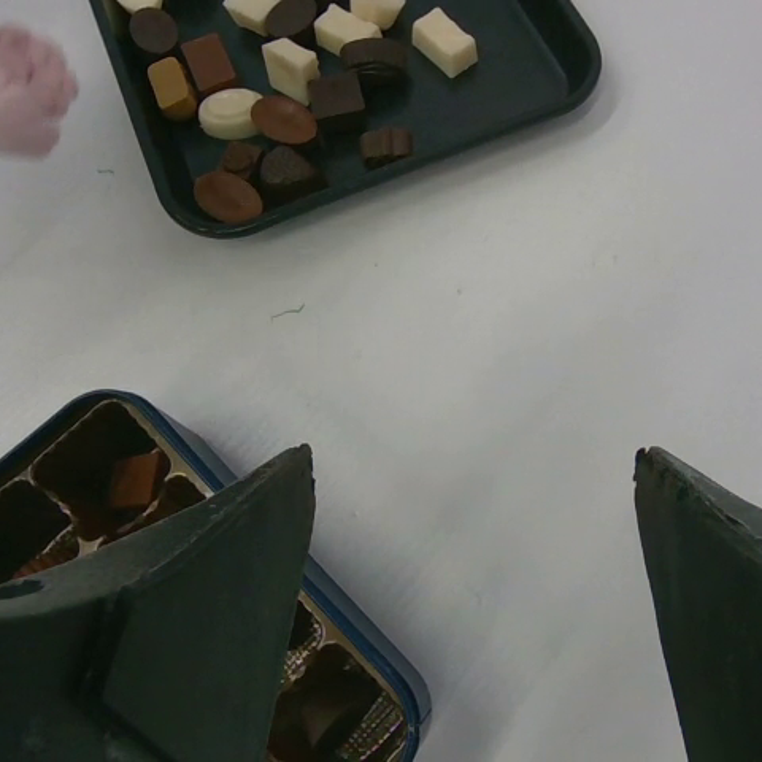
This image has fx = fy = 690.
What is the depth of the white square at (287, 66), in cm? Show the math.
Physical size ≈ 2.9 cm
Edge pixels: (263, 54), (310, 79)
Size in pixels = sqrt((310 - 263)^2 + (79 - 54)^2) = 53 px
Distance = focal length * physical size / size in pixels = 690 * 2.9 / 53 = 37.8 cm
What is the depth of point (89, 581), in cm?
7.6
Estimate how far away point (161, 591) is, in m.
0.078
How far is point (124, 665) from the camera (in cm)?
6.9
